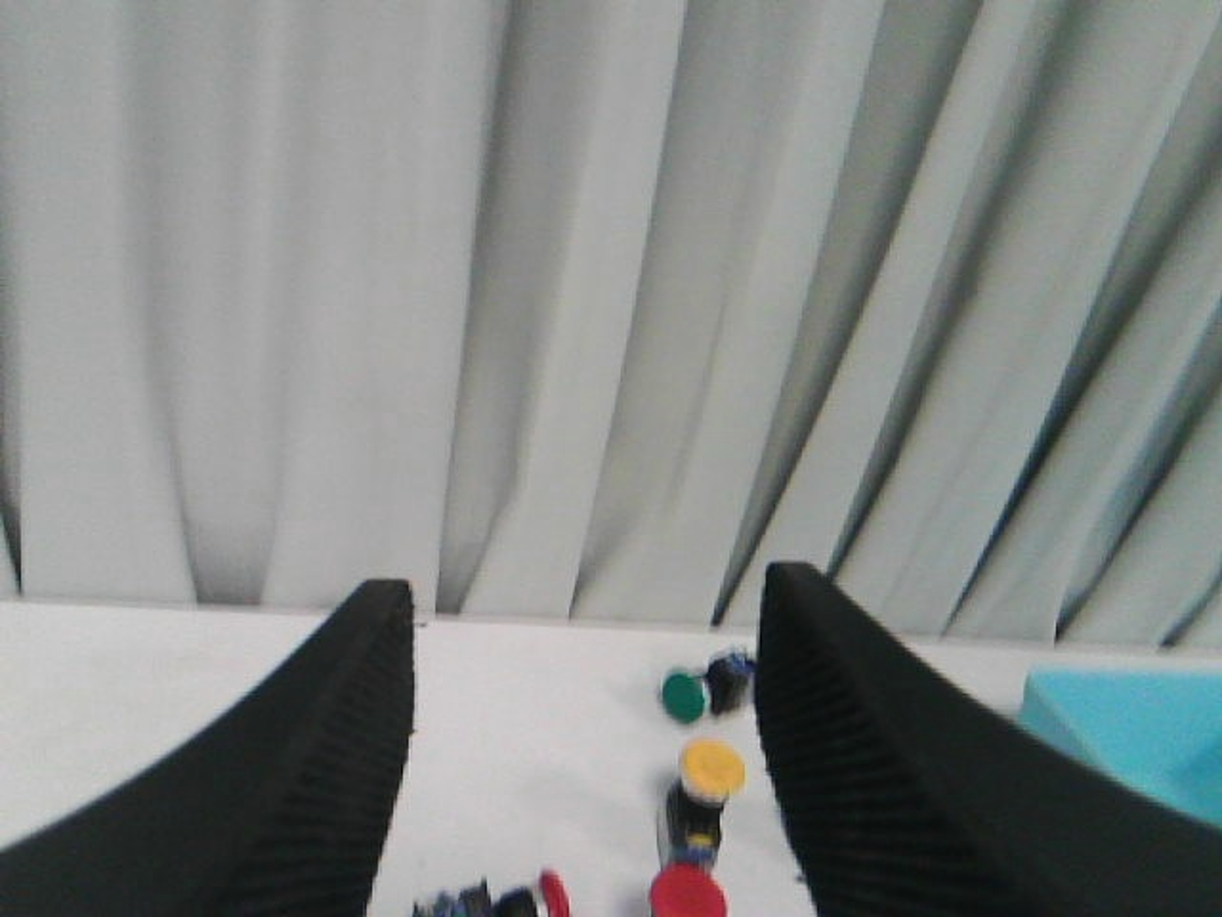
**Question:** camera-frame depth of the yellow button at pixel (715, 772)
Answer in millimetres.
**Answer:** That's 532 millimetres.

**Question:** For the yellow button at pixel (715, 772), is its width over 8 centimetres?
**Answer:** nope

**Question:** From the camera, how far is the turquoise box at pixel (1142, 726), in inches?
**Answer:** Roughly 24.8 inches from the viewpoint.

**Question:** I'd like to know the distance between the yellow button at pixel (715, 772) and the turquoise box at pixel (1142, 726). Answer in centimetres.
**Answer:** Straight line: 31.2 centimetres.

